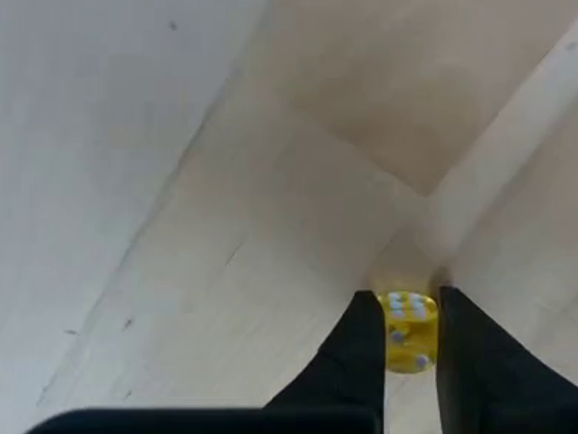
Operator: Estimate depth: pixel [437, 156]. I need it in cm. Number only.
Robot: 9.7
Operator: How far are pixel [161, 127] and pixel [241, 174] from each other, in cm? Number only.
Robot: 1.8
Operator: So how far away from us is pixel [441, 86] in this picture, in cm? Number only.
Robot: 9.1
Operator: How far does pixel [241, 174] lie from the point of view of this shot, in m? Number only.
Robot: 0.101
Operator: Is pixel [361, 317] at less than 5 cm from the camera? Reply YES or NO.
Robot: NO
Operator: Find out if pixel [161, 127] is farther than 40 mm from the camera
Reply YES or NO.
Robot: YES
